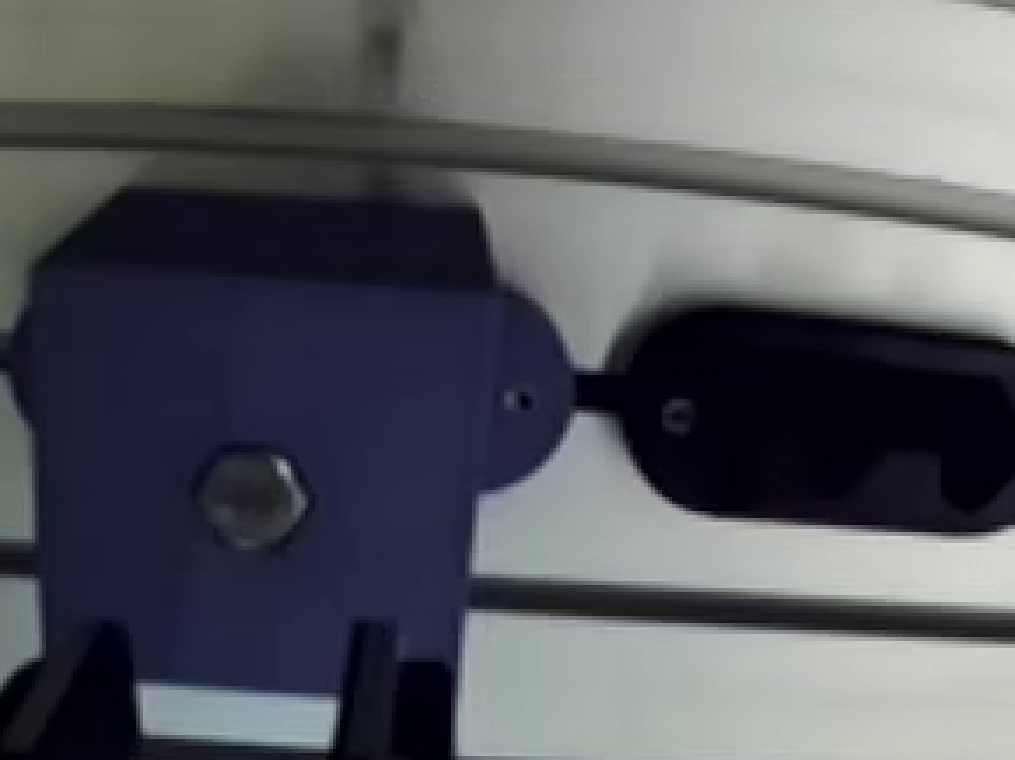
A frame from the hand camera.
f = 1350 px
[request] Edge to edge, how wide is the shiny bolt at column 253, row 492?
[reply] 0.018 metres
